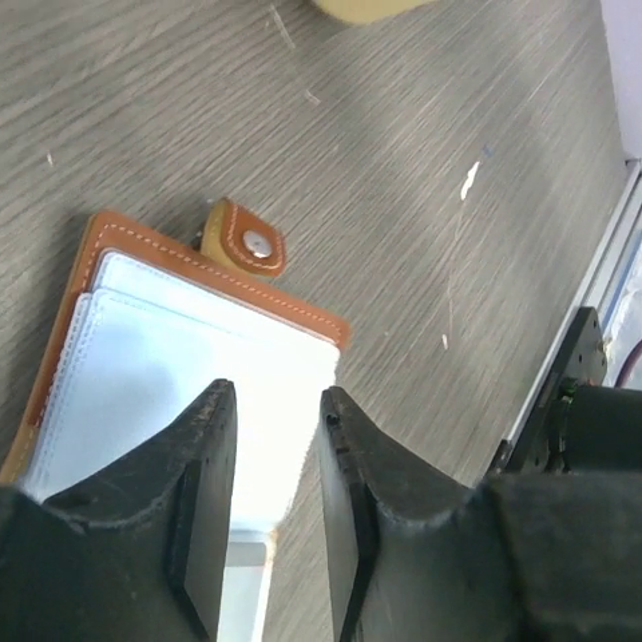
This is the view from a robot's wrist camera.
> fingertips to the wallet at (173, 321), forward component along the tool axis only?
2.2 centimeters.
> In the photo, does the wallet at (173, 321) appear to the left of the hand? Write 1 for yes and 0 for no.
1
